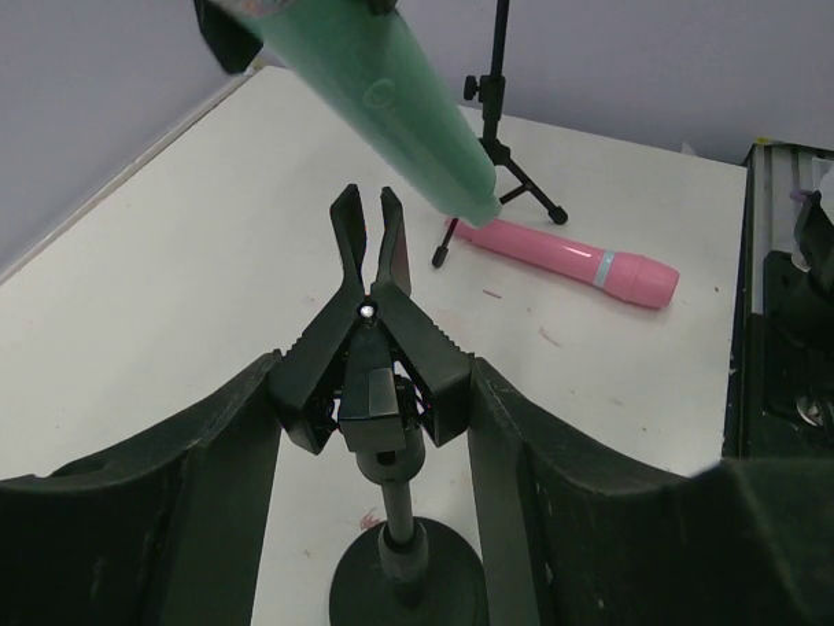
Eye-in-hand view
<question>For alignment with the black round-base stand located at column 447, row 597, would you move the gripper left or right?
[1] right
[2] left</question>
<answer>[1] right</answer>
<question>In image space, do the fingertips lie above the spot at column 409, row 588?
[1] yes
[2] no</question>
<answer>[1] yes</answer>
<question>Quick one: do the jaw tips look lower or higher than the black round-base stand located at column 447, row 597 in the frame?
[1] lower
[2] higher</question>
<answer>[2] higher</answer>
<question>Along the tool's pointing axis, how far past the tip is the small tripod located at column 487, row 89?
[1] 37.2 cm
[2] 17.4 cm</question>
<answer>[1] 37.2 cm</answer>
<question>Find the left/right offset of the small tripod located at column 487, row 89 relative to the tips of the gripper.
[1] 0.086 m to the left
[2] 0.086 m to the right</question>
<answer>[2] 0.086 m to the right</answer>
